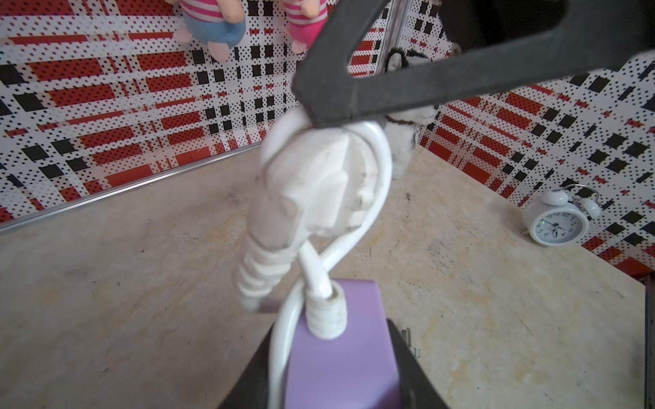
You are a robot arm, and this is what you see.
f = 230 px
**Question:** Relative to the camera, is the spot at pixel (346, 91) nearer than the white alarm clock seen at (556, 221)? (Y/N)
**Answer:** Y

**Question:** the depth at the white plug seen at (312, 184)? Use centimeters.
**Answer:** The depth is 6.0 centimeters.

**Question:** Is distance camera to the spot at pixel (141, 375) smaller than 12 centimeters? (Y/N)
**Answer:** N

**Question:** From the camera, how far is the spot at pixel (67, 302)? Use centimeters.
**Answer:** The camera is 27.9 centimeters from the spot at pixel (67, 302).

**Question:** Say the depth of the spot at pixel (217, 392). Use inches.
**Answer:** 9.6 inches from the camera.

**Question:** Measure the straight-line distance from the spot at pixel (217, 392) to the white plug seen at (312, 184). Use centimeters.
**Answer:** Somewhere around 29.0 centimeters.

